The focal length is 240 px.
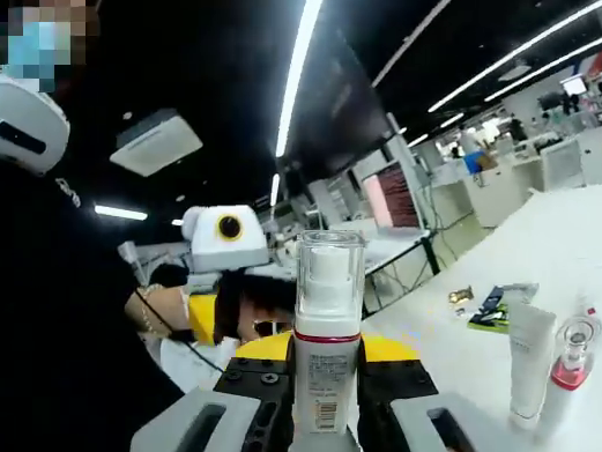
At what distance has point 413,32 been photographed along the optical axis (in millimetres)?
2103

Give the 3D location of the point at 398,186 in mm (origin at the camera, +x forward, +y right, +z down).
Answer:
(739, 312, -127)

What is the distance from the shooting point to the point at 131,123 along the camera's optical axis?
2143 millimetres

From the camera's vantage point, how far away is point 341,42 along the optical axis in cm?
53.3

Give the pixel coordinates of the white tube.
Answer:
[529, 362]

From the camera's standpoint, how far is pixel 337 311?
0.093 meters

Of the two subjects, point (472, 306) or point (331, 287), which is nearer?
point (331, 287)

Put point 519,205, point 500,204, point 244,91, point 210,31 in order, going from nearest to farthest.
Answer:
point 210,31, point 519,205, point 500,204, point 244,91

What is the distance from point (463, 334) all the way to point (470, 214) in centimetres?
397.9

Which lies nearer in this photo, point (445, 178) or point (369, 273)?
point (369, 273)

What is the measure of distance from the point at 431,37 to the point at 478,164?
1.919m

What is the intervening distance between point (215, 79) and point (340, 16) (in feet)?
5.002

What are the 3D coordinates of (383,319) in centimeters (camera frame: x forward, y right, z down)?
(58.9, 21.3, 25.0)

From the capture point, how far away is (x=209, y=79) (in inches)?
86.96

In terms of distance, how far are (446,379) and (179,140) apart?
314.0 centimetres

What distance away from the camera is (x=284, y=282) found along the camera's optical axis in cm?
22.3

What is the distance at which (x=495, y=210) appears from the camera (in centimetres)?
221.9

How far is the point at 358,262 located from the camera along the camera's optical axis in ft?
0.312
